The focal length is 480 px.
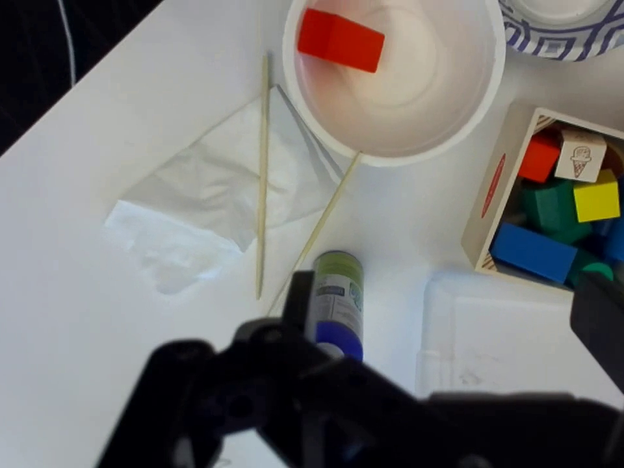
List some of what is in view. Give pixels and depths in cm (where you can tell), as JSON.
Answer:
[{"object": "clear plastic lid", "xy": [506, 344]}, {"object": "red block", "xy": [343, 42], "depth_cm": 32.7}, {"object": "wooden box", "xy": [478, 227], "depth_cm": 38.1}, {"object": "white bowl", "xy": [472, 121], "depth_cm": 33.7}]

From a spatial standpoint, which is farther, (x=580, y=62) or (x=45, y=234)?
(x=45, y=234)

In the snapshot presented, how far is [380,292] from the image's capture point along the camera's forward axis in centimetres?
44.6

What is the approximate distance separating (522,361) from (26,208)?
46.3 cm

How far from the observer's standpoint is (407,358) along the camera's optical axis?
467mm

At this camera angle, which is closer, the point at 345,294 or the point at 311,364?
the point at 311,364

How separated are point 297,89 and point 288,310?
23.5 cm

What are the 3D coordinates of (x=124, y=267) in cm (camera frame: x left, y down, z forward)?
(17.4, 3.1, 46.3)

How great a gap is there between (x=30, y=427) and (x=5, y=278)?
176 millimetres

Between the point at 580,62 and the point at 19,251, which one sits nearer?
the point at 580,62

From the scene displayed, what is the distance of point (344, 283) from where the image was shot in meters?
0.37

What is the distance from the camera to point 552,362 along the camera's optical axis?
0.41 m

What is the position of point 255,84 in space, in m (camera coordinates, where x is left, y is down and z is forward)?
(0.045, -0.122, 0.395)

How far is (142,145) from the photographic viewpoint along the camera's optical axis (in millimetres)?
422

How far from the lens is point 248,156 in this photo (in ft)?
1.35

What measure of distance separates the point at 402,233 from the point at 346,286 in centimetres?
8.8

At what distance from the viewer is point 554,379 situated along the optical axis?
401 millimetres

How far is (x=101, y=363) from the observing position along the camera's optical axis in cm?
50.2
